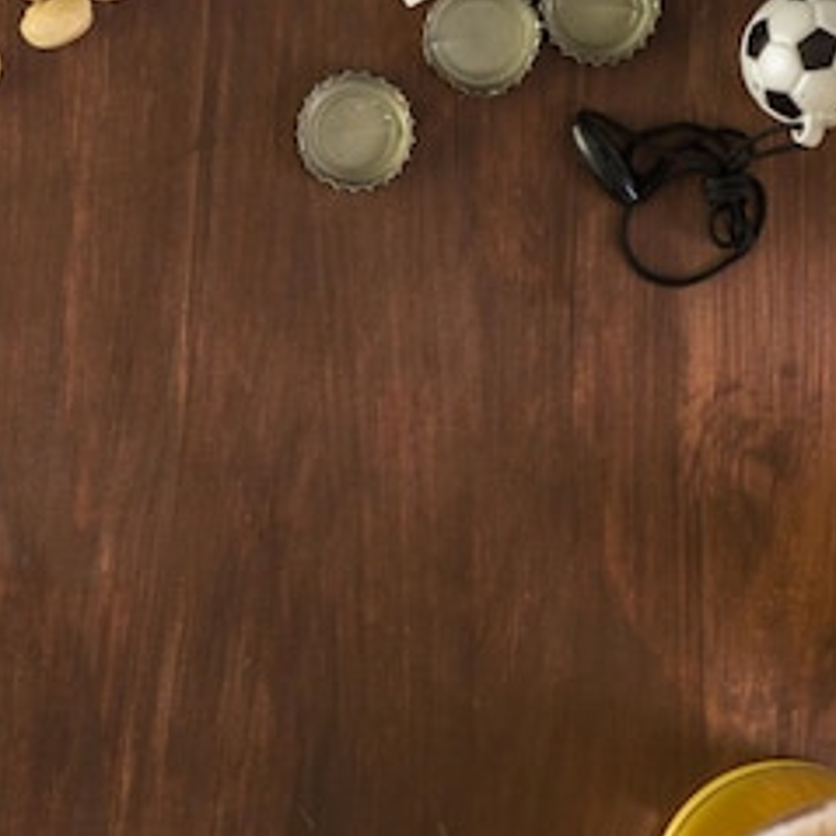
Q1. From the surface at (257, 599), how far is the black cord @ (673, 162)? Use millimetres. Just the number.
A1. 157

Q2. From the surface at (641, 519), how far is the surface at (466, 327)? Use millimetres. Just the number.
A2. 67

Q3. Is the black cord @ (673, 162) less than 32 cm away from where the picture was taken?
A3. no

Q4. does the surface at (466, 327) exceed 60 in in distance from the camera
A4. no

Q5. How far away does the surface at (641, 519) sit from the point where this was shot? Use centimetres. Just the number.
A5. 78.5

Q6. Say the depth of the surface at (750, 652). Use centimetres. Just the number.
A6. 78.2

